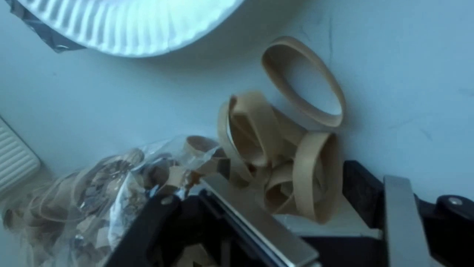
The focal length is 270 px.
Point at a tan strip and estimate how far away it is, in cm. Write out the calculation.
Location: (326, 119)
Edges: (289, 100), (324, 64)
Apparent size = sqrt((324 - 289)**2 + (100 - 64)**2) = 50 px
Physical size ~ 2.6 cm
Depth = focal length * physical size / apparent size = 270 * 2.6 / 50 = 14.0 cm
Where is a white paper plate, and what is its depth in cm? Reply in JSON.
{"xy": [127, 28], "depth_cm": 15.1}
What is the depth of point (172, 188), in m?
0.152
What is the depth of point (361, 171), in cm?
14.6
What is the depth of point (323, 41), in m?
0.134
